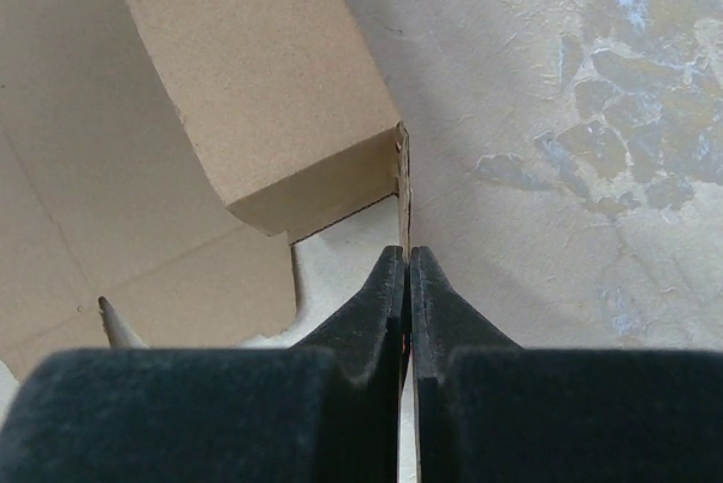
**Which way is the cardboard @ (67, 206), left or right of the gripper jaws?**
left

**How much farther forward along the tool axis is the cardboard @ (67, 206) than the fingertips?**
roughly 5.7 cm

